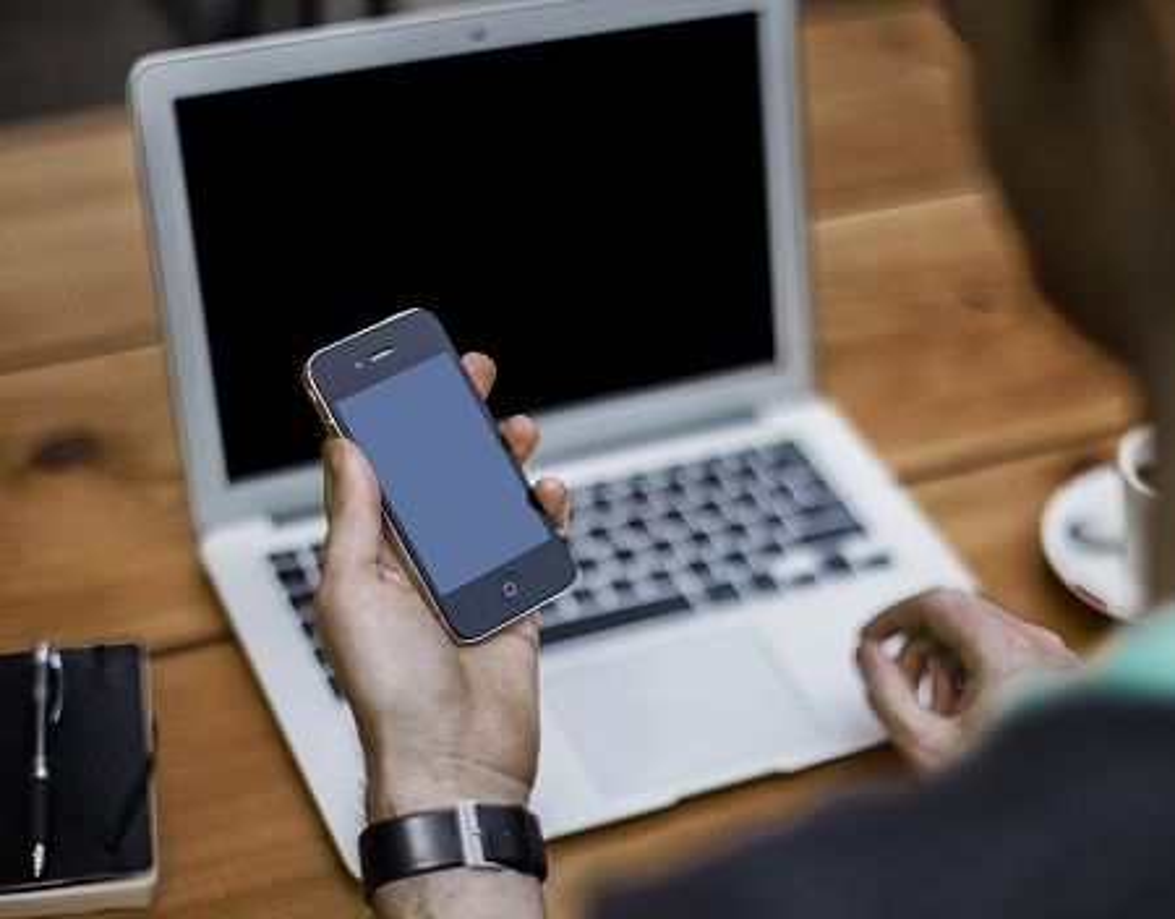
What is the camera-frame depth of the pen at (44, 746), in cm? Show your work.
Edge pixels: (48, 643), (44, 875)
Physical size parallel to the image plane ≈ 8.0 cm
Size in the image = √((48 − 44)² + (875 − 643)²) = 232 px
Focal length ≈ 2850 px
Distance from the camera = focal length × physical size ÷ size in the image = 2850 × 8.0 ÷ 232 = 98.3 cm
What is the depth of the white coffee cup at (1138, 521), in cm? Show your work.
Edge pixels: (1136, 426), (1136, 617)
Physical size parallel to the image plane ≈ 7.0 cm
Size in the image = 617 − 426 = 191 px
Distance from the camera = focal length × physical size ÷ size in the image = 2850 × 7.0 ÷ 191 = 104.5 cm
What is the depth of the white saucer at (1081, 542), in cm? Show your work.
Edge pixels: (1098, 465), (1118, 622)
Physical size parallel to the image plane ≈ 6.1 cm
Size in the image = √((1118 − 1098)² + (622 − 465)²) = 158 px
Distance from the camera = focal length × physical size ÷ size in the image = 2850 × 6.1 ÷ 158 = 110.0 cm
